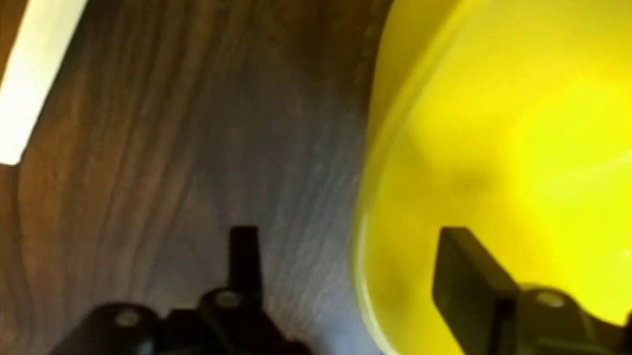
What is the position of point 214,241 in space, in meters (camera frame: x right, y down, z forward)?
(-0.034, 0.022, 0.215)

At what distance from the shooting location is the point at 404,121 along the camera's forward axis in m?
0.113

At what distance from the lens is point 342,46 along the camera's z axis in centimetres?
17.9

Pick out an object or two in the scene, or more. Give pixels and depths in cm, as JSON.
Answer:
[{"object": "bowl", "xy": [588, 96], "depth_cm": 21.5}]

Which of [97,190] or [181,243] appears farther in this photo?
[181,243]

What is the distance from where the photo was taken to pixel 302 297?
24.9cm

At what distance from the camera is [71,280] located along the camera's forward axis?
20.7 cm

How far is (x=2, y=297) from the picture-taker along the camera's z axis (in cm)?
20.3

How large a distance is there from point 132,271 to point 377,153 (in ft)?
0.412

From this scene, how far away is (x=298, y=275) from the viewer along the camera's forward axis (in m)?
0.239

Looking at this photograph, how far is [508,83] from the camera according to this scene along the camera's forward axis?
202 millimetres

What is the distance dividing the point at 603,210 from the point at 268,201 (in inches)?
4.48

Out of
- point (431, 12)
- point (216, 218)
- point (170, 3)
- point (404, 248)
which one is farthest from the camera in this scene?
point (216, 218)

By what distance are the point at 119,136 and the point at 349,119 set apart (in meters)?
0.068

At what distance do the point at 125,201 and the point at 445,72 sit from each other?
0.101 metres

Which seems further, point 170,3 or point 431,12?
point 170,3

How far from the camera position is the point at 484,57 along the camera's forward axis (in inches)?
7.59

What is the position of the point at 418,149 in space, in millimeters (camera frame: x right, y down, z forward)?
(30, -8, 205)
